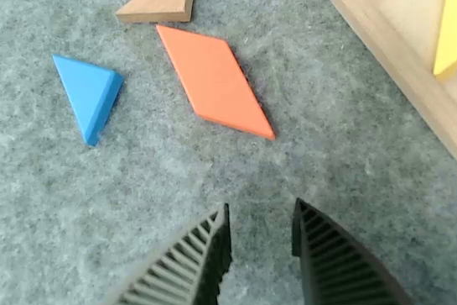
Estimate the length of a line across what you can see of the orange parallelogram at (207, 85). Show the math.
Real size ≈ 2.7 cm
Endpoints: (188, 96), (240, 68)
Apparent size = √((240 − 188)² + (96 − 68)²) = 59 px
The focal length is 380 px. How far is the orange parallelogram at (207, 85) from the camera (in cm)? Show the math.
Depth = focal length × real size ÷ apparent size = 380 × 2.7 ÷ 59 = 17.4 cm
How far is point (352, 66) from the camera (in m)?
0.170
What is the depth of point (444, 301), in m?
0.148
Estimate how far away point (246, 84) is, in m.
0.168
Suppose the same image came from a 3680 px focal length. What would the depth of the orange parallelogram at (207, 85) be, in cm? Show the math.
Depth = focal length × real size ÷ apparent size = 3680 × 2.7 ÷ 59 = 168.4 cm
